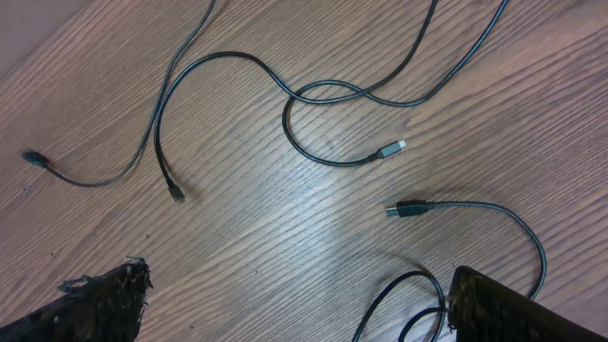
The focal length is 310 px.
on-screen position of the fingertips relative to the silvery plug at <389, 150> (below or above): Below
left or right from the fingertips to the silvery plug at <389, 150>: Right
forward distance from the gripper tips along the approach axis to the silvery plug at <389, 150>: 23cm
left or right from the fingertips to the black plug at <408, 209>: Right
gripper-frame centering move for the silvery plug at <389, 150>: Right 9cm, down 4cm
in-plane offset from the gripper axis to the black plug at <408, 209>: Right 11cm, down 10cm
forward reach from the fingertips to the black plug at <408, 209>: 20cm
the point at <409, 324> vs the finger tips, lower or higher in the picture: Lower
